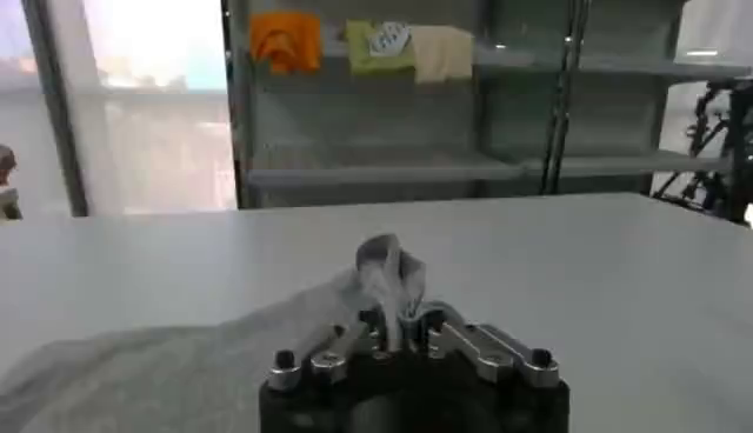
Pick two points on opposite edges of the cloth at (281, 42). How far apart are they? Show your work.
Actual span: about 18.0 cm
Endpoints: (250, 44), (320, 41)
Span in the image = sqrt((320 - 250)^2 + (44 - 41)^2) = 70 px
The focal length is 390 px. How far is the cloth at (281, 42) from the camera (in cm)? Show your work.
Depth = focal length * actual span / span in the image = 390 * 18.0 / 70 = 100.3 cm
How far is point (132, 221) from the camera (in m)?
0.54
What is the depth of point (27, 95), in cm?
142.7
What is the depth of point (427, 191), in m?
1.63
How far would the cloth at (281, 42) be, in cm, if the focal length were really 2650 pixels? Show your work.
Depth = focal length * actual span / span in the image = 2650 * 18.0 / 70 = 681.4 cm
